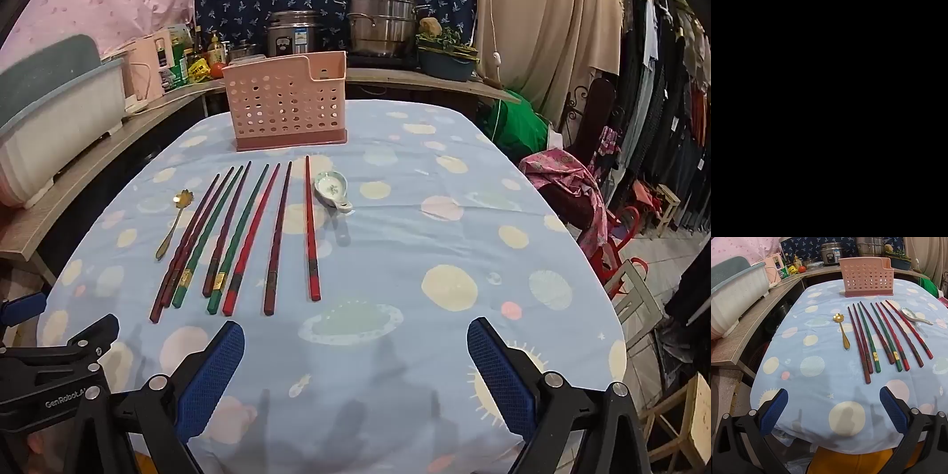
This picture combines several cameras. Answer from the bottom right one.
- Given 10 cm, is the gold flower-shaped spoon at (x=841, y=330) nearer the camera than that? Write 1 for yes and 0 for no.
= 0
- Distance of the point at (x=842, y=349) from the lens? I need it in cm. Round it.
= 22
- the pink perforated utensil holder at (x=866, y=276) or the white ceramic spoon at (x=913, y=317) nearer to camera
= white ceramic spoon
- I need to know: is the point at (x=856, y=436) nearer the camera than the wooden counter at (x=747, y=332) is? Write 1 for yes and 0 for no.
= 1
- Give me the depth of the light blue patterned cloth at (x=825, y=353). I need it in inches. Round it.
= 9
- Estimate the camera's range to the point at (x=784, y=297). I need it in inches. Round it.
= 25
